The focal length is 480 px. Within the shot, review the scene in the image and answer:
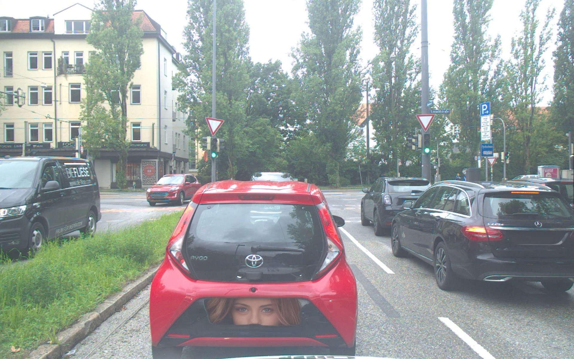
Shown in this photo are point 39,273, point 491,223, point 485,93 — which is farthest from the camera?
point 485,93

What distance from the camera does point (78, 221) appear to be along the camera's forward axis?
11210 millimetres

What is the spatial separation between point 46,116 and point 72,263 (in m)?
59.4

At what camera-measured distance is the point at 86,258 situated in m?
6.98

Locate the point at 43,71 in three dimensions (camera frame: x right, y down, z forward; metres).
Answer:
(-30.45, -12.30, 59.13)

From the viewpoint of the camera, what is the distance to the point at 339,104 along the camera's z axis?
50.5 metres

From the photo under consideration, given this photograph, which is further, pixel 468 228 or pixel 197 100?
pixel 197 100

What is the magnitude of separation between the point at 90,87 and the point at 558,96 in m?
57.4

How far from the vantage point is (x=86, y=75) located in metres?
57.8

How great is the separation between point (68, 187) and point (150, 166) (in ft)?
165

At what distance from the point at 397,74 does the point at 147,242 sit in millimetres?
51282

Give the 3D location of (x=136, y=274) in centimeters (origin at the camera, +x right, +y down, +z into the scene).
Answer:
(-212, 127, 658)

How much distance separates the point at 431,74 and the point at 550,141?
17.6 meters

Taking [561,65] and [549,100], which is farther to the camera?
[549,100]

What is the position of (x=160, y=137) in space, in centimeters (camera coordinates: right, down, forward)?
(-1630, -463, 6007)

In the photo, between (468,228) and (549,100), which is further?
(549,100)

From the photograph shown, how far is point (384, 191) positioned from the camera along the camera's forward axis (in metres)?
13.3

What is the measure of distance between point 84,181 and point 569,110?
6243cm

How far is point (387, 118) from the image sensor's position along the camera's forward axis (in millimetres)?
59511

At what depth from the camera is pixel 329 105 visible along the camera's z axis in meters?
52.5

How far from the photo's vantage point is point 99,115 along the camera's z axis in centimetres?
4870

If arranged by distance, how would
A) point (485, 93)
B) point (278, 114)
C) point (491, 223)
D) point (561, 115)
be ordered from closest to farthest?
point (491, 223)
point (485, 93)
point (561, 115)
point (278, 114)

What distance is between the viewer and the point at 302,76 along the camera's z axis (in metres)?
53.0
